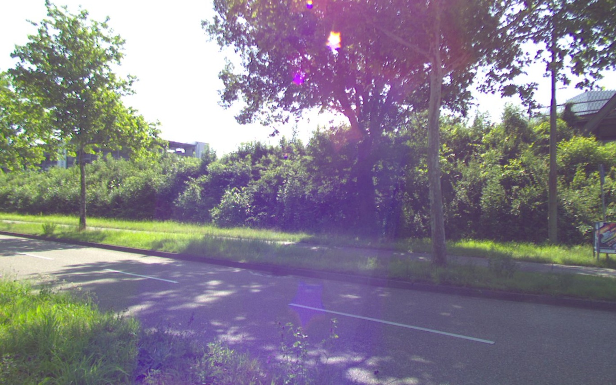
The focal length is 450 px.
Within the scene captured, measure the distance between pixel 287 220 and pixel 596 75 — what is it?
17973 mm

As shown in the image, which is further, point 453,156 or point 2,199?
point 2,199

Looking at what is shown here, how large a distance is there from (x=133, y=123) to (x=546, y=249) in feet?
61.3

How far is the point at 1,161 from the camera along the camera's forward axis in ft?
92.6

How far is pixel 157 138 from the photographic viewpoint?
23.7 m

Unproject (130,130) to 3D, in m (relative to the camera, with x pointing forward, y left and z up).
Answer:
(21.87, 8.92, 3.03)

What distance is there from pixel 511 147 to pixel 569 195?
17.3 ft

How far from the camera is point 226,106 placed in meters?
24.0

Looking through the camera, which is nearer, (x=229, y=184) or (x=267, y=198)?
(x=267, y=198)

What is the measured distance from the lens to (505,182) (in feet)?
69.4

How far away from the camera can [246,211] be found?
29.6 meters

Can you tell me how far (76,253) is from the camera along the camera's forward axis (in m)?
15.0

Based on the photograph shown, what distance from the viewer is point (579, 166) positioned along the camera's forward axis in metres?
22.0

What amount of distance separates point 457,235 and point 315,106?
28.1 feet

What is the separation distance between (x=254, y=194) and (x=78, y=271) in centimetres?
2045

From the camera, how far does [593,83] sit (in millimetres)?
12435

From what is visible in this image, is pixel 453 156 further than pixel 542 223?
Yes

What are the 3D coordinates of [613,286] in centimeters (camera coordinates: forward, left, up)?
(891, -574, -173)

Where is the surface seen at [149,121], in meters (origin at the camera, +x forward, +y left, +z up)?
(24.45, 8.87, 3.86)

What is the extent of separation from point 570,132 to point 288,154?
19.2 m

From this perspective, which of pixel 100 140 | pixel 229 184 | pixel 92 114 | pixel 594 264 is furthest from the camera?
pixel 229 184

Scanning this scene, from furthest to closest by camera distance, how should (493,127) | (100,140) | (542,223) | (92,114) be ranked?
(493,127) → (92,114) → (100,140) → (542,223)

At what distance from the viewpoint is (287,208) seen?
2748cm
